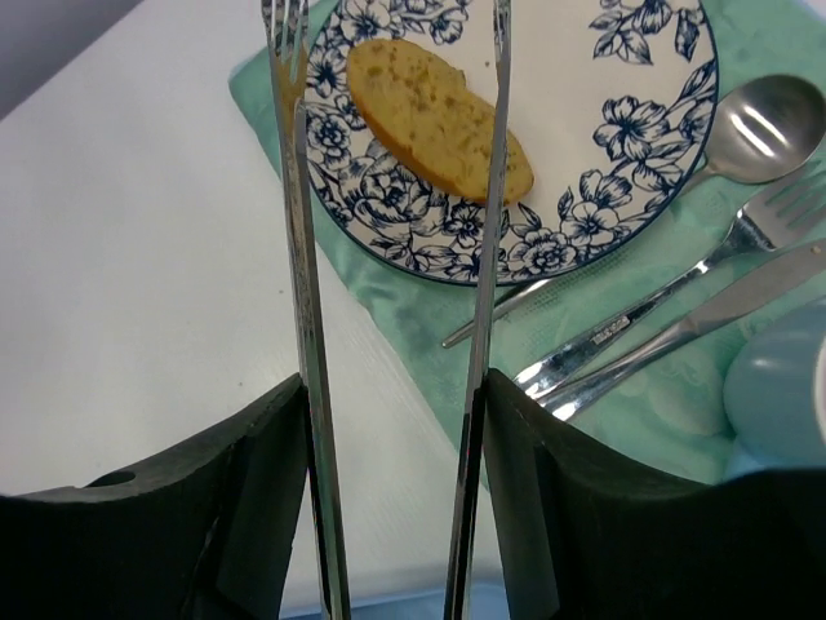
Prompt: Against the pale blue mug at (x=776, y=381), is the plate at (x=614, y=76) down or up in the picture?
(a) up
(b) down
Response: (a)

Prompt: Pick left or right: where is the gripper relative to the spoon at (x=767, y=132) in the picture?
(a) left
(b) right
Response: (a)

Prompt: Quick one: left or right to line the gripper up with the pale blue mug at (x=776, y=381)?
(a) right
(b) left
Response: (a)

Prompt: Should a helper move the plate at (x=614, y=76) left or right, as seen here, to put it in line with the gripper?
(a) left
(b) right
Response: (a)

